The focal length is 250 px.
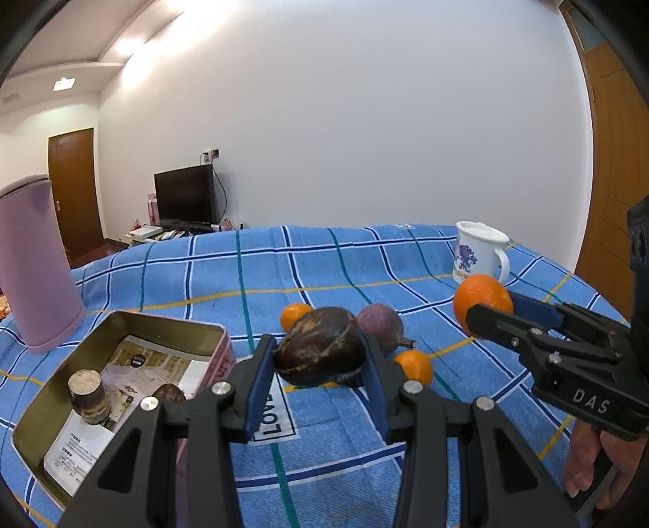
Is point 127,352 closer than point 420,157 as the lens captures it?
Yes

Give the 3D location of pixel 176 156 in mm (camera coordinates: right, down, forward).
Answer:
(-1241, -1065, 1733)

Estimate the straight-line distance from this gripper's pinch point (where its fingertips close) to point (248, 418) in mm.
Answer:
67

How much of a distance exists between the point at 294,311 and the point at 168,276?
0.203 m

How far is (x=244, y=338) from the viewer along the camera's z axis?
9.96 inches

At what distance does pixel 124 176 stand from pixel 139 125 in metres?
0.728

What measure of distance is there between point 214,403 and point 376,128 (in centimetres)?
139.4

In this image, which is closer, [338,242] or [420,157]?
[338,242]

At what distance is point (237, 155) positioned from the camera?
1512 millimetres

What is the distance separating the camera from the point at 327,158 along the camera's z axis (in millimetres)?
1303

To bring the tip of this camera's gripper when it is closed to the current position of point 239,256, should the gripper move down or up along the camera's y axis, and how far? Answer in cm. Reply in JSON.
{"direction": "up", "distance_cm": 6.7}

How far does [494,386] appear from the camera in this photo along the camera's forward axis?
17.8 centimetres

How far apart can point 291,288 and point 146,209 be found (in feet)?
8.907

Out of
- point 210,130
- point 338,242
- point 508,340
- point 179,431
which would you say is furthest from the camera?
point 210,130

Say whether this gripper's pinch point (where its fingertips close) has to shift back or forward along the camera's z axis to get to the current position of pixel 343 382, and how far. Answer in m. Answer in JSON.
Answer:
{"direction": "forward", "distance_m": 0.069}

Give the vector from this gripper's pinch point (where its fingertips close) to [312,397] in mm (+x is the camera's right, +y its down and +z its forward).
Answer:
(-4, 63, 56)

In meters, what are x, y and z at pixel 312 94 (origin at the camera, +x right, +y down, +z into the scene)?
(-0.031, -1.074, 1.165)

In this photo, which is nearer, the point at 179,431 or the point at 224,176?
the point at 179,431

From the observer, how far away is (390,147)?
1.143m

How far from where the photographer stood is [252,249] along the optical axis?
14.64 inches

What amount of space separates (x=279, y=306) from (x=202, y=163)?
1.792m

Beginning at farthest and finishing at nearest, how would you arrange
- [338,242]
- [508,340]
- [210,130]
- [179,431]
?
[210,130]
[338,242]
[508,340]
[179,431]

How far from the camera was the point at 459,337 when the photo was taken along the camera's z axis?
0.247 metres

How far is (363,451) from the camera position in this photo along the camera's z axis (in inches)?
5.53

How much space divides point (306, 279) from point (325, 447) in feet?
0.806

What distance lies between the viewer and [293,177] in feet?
4.689

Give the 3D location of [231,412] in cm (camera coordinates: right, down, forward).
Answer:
(-2.8, 4.4, 6.9)
